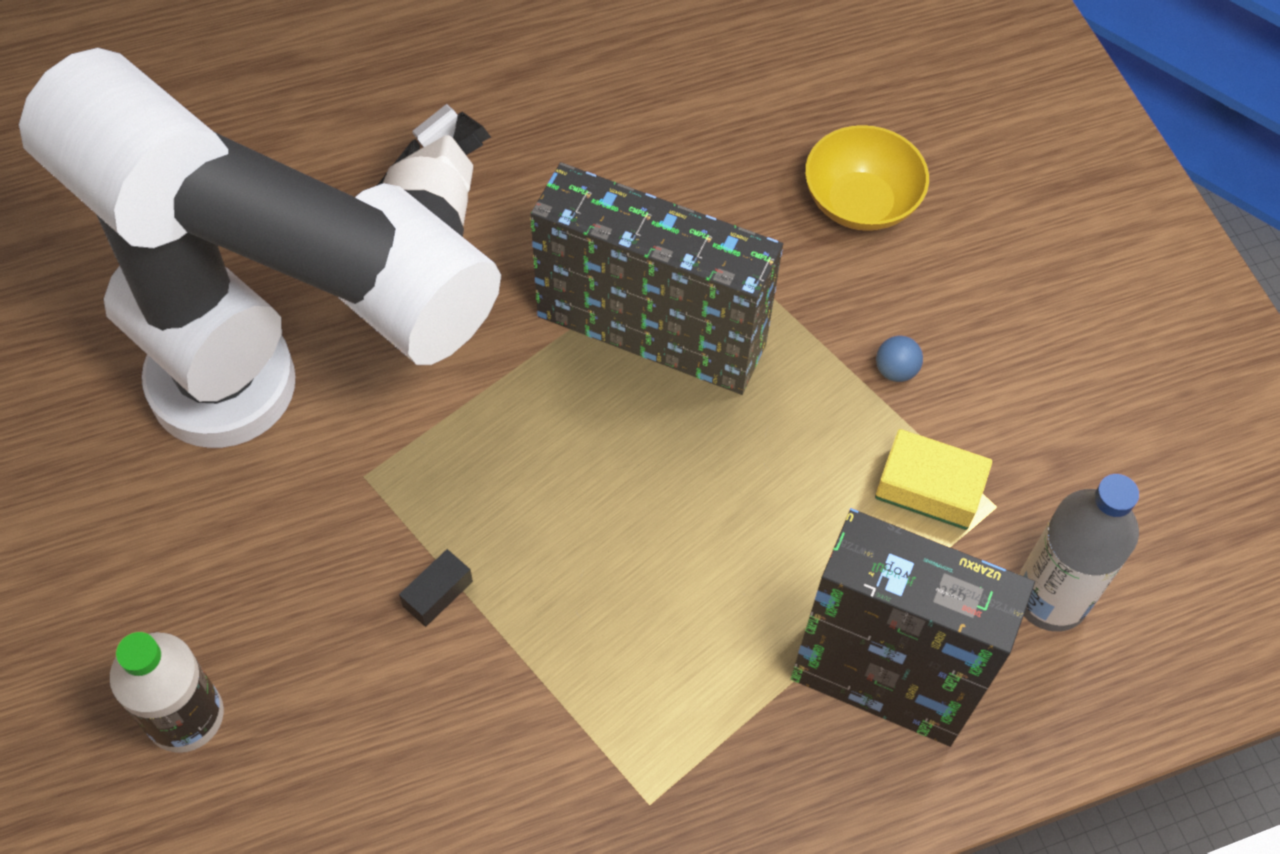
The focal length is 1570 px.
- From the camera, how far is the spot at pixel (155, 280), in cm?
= 122
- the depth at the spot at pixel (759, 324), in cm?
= 138
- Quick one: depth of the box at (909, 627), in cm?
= 113
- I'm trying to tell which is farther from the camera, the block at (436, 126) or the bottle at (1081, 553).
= block
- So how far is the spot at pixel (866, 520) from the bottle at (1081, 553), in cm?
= 19
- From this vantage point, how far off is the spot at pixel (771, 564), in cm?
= 137
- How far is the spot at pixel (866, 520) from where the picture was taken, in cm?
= 114
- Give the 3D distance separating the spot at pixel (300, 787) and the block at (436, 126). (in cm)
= 60
